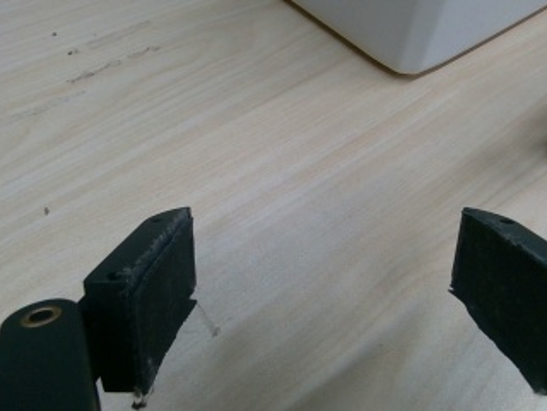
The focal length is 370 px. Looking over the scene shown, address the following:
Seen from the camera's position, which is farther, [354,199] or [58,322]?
[354,199]

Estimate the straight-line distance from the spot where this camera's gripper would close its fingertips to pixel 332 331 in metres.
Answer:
0.038

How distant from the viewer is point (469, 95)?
0.186 metres

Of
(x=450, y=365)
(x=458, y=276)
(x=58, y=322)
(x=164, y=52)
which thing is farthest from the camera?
(x=164, y=52)

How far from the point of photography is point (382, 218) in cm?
14.9

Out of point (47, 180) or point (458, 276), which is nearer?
point (458, 276)

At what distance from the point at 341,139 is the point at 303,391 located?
10.7cm

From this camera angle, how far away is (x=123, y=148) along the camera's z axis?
0.173 metres

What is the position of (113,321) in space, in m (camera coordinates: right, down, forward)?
(-0.027, 0.020, 0.064)

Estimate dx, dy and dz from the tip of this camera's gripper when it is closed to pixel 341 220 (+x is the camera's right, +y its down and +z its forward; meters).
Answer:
(0.012, -0.002, 0.036)

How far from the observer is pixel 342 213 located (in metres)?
0.151

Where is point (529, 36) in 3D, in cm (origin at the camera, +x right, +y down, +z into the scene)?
(15.2, -10.0, 21.1)

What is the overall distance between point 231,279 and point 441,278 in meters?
0.078

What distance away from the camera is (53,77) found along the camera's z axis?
0.662ft

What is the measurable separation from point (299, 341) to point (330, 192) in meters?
0.062

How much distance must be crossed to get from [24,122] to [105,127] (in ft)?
0.131

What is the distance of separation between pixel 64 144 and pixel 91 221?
48mm

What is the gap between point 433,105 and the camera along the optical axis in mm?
182

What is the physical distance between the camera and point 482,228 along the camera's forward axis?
8.5cm

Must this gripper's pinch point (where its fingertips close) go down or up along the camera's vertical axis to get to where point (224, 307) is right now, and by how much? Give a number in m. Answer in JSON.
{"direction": "down", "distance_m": 0.028}

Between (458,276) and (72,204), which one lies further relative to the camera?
(72,204)

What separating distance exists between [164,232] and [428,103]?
0.155 m

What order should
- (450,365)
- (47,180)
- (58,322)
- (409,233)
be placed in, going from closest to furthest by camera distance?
(58,322), (450,365), (409,233), (47,180)

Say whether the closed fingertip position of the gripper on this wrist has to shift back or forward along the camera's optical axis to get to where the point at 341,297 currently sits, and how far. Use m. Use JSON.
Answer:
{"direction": "forward", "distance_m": 0.019}

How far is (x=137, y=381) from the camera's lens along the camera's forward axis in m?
0.067

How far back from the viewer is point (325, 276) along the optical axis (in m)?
0.136

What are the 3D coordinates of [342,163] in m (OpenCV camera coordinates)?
(0.031, -0.019, 0.164)
